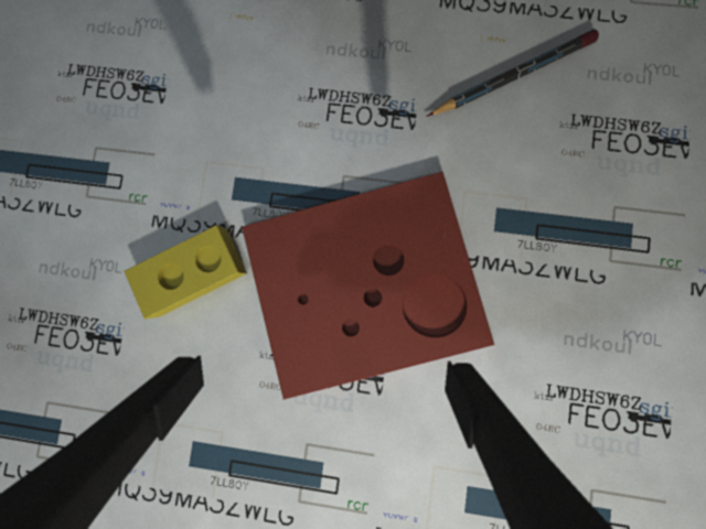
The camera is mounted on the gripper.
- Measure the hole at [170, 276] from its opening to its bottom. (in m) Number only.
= 0.006
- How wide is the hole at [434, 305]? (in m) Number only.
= 0.040
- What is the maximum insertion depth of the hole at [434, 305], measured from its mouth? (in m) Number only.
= 0.005
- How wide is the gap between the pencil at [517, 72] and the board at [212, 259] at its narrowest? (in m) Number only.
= 0.155
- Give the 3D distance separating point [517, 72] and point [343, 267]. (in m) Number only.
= 0.172
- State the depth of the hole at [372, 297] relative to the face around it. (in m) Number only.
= 0.008
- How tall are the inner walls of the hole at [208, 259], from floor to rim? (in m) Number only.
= 0.004
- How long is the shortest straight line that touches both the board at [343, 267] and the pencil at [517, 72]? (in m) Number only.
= 0.041
